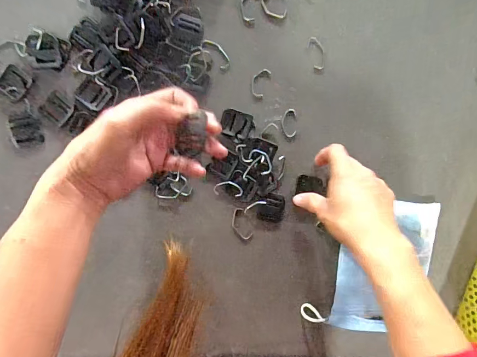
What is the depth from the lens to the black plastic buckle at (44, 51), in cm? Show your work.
Edge pixels: (25, 51), (61, 51)
Actual size across the line of sight ≈ 3.7 cm
Apparent size = 61 - 25 = 36 px
Focal length ≈ 330 px
Depth = focal length × actual size / apparent size = 330 × 3.7 / 36 = 33.9 cm
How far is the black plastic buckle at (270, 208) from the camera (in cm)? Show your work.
Edge pixels: (271, 193), (271, 222)
Actual size across the line of sight ≈ 3.5 cm
Apparent size = 222 - 193 = 29 px
Depth = focal length × actual size / apparent size = 330 × 3.5 / 29 = 39.8 cm
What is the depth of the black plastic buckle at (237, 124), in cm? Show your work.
Edge pixels: (221, 124), (254, 124)
Actual size across the line of sight ≈ 3.8 cm
Apparent size = 254 - 221 = 33 px
Depth = focal length × actual size / apparent size = 330 × 3.8 / 33 = 38.0 cm
